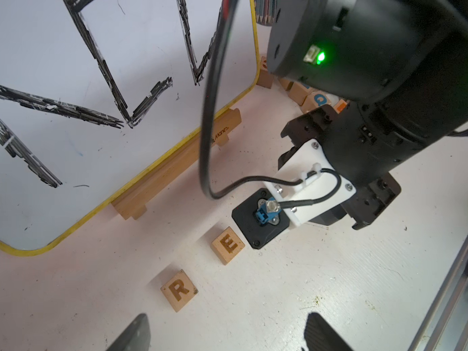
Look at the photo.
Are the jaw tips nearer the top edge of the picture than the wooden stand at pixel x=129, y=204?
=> No
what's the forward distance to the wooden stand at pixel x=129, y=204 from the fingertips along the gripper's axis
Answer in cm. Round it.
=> Roughly 16cm
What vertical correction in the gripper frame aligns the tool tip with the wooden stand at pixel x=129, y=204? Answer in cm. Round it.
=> Down by 3cm
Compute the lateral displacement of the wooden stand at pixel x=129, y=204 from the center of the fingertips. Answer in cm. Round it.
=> Left by 11cm
